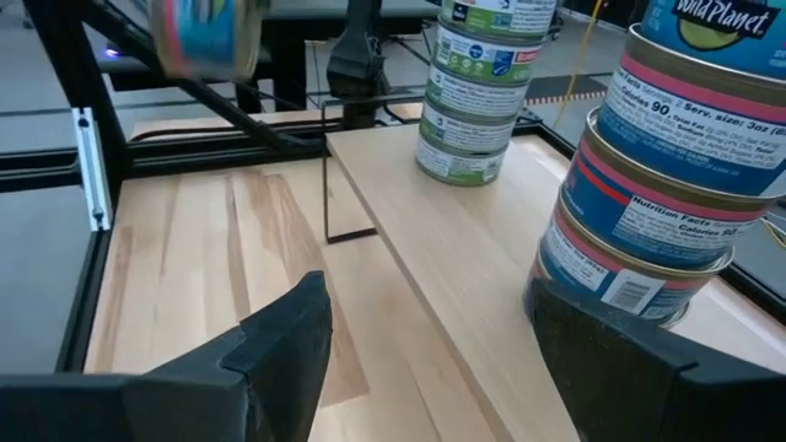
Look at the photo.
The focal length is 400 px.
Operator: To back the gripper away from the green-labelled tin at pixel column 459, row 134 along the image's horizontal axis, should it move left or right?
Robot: left
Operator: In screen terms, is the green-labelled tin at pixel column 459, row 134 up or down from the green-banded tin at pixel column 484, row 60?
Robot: down
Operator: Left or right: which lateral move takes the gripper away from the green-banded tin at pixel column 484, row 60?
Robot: left
